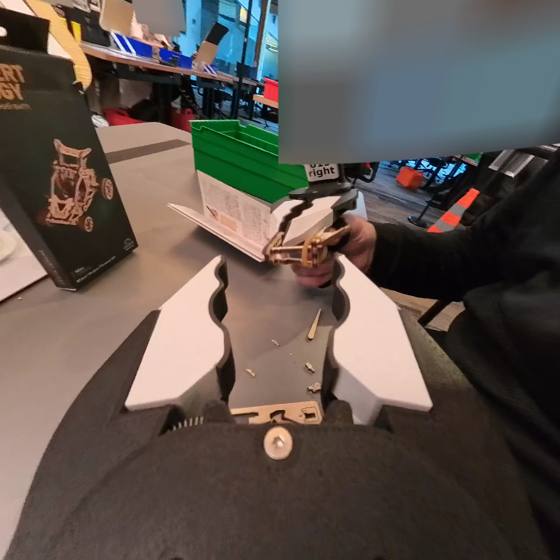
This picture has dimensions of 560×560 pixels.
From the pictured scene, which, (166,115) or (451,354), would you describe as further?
(166,115)

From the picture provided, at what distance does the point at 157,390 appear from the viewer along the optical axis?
0.207 feet

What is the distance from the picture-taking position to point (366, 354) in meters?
0.07

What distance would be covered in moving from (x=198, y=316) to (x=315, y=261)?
0.299ft

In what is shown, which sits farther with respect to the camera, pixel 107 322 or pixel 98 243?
pixel 98 243

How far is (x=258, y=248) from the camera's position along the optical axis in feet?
1.16

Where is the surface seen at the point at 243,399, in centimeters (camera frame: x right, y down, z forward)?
(-3.1, 10.4, 20.4)

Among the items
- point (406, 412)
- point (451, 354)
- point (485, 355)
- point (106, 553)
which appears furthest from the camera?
point (451, 354)

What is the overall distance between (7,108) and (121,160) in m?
0.39

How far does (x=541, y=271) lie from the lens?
231mm

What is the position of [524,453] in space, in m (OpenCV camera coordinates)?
(0.190, 0.136, 0.183)

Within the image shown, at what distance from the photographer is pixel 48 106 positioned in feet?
0.62

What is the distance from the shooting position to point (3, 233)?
0.26 meters

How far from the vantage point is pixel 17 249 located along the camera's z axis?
0.26m

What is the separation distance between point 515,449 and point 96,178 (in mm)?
446

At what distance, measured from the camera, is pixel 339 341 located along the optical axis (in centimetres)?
7.7

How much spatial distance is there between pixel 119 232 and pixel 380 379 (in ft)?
1.01
